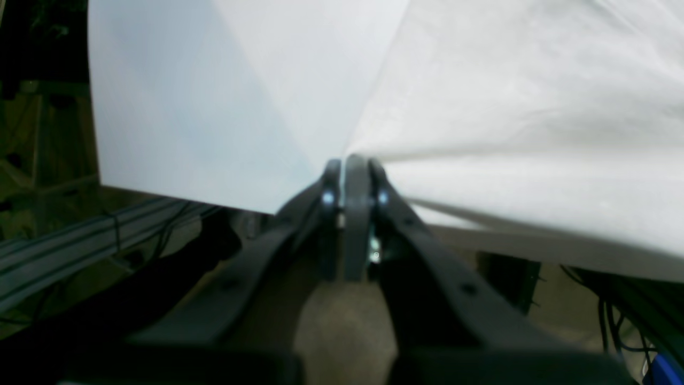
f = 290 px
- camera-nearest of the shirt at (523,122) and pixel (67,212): the shirt at (523,122)
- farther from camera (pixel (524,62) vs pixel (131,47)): pixel (131,47)
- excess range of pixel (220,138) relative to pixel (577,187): 3 cm
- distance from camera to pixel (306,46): 16 cm
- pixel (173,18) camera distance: 17 cm
